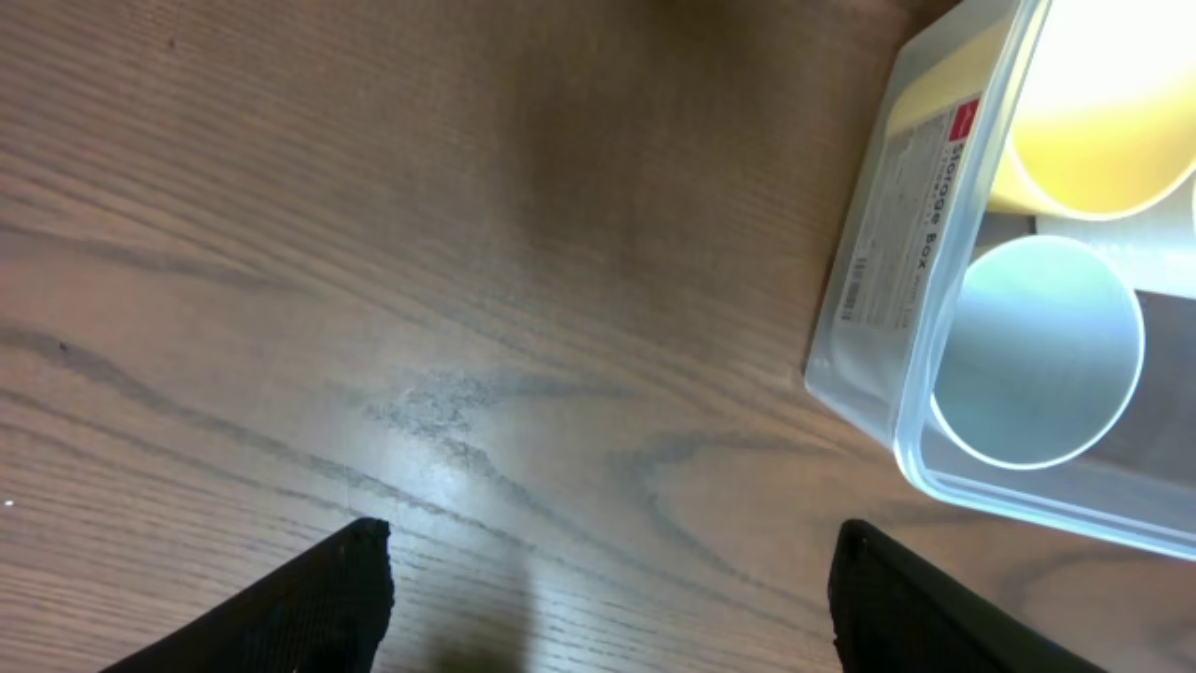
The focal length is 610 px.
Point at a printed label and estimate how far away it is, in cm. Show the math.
Location: (894, 253)
Edge pixels: (875, 325), (933, 116)
Span in pixels = √((933 − 875)² + (325 − 116)²) = 217 px
True span ≈ 7.6 cm
Depth = focal length × true span / span in pixels = 610 × 7.6 / 217 = 21.4 cm
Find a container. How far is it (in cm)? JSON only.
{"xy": [944, 131], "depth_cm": 19.9}
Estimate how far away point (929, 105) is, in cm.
21.7
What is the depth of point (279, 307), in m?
0.251
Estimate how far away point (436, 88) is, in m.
0.247
